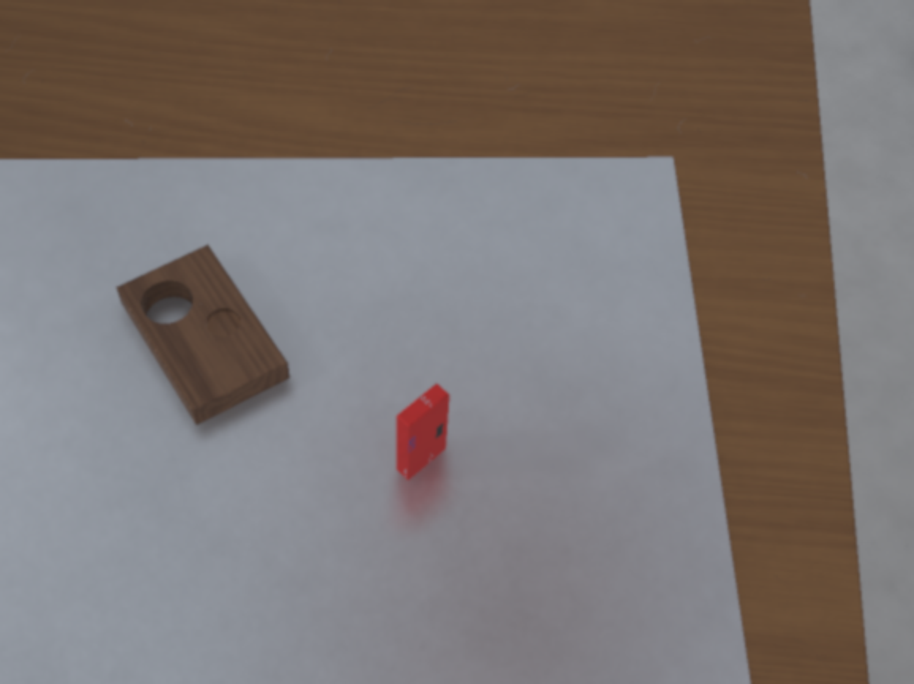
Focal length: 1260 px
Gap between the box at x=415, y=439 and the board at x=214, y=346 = 7.7 cm
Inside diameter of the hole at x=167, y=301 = 2.8 cm
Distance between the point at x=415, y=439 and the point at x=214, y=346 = 12.5 cm
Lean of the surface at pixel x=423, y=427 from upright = 1°
